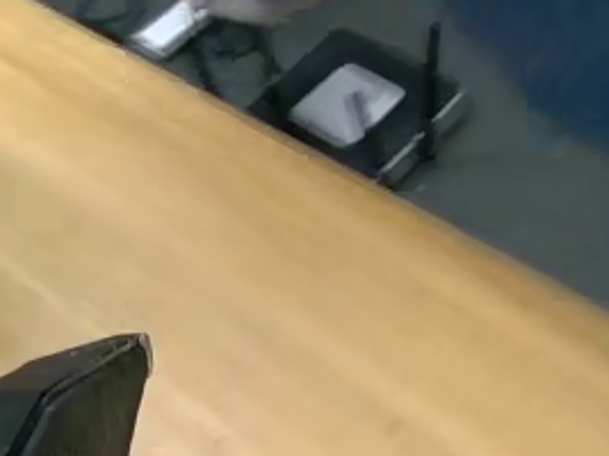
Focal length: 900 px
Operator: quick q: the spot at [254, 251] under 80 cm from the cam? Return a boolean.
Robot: True
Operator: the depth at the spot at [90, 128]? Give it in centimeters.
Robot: 37.2 cm.
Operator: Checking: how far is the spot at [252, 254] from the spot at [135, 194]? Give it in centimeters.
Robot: 5.8 cm.
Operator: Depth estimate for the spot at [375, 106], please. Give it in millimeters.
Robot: 1116 mm.
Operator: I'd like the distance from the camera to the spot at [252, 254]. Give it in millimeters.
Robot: 321 mm.
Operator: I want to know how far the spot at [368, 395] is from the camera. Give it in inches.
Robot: 11.0 in.
